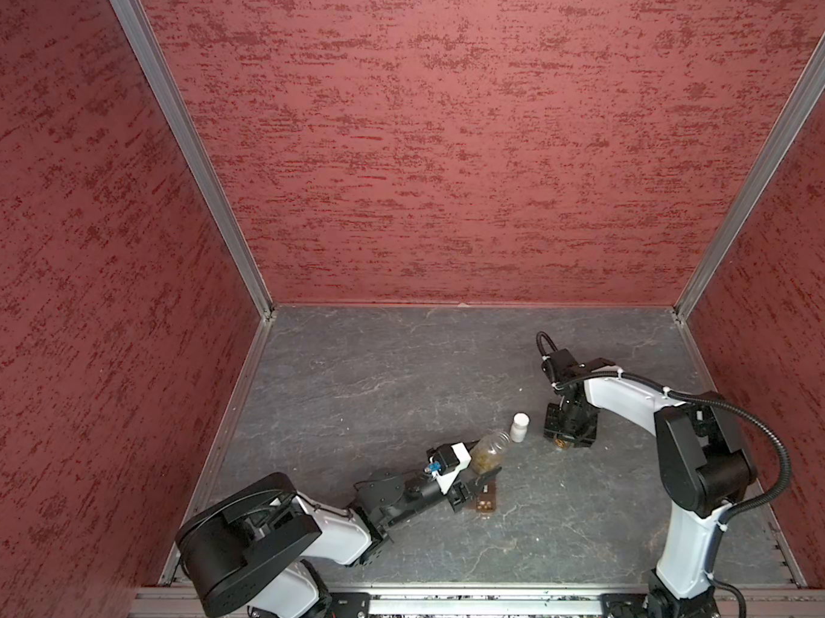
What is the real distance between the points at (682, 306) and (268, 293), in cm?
118.0
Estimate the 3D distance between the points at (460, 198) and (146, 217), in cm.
61.7
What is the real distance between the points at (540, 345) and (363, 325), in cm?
54.0
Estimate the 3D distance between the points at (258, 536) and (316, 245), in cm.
77.6
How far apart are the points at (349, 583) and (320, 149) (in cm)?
86.3
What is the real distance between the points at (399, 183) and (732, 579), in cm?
103.3
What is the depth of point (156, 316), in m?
0.822
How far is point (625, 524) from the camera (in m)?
0.871
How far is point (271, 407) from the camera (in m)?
1.040
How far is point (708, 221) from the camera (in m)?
1.046
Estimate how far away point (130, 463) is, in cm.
76.0
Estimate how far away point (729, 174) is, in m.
0.963
